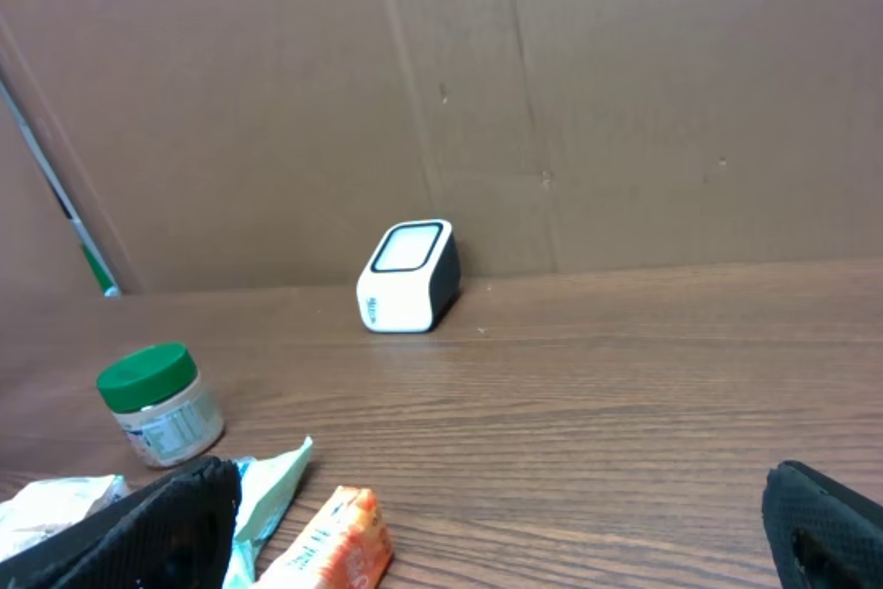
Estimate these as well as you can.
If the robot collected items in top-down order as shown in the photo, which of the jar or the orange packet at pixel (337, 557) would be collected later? The orange packet
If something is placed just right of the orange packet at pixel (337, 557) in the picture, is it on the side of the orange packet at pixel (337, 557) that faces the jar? No
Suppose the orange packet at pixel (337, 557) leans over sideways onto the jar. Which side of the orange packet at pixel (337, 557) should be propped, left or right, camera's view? Left
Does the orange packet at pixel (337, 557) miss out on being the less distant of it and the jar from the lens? No
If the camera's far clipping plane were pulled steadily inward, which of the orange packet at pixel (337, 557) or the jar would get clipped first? The jar
